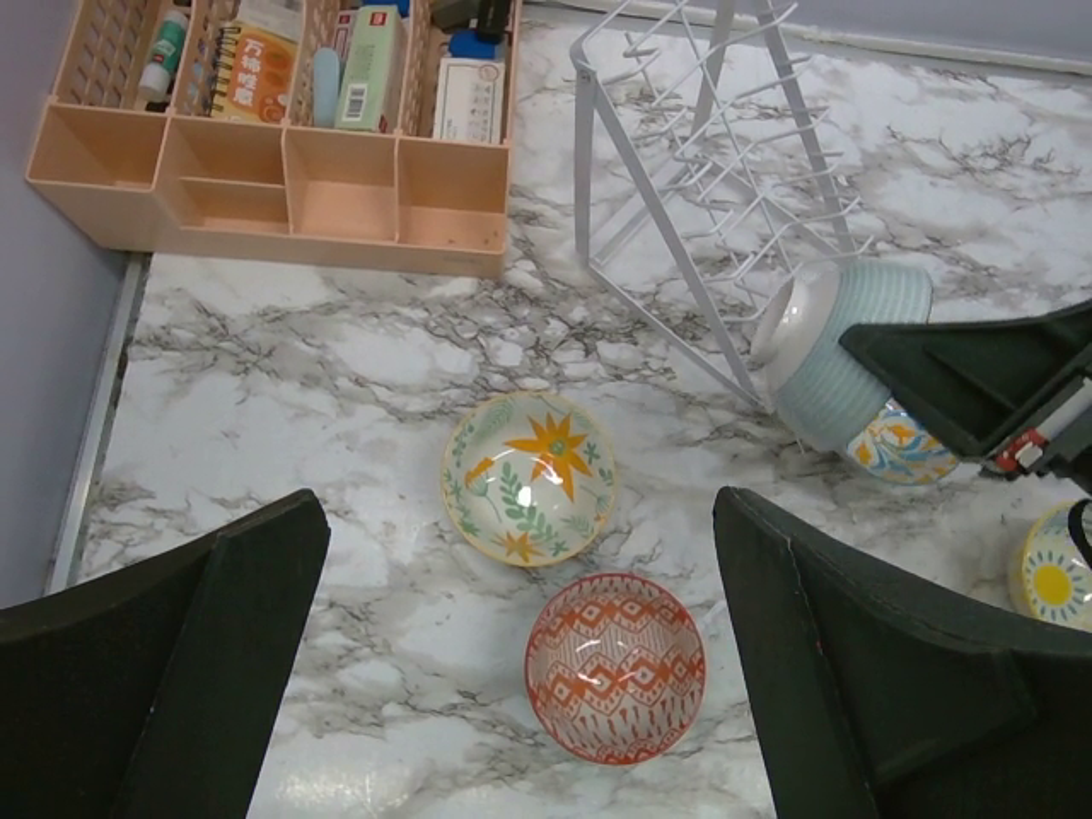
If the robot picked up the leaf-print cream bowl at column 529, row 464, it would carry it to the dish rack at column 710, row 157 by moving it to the right in the frame.
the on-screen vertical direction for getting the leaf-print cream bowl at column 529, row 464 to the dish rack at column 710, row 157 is up
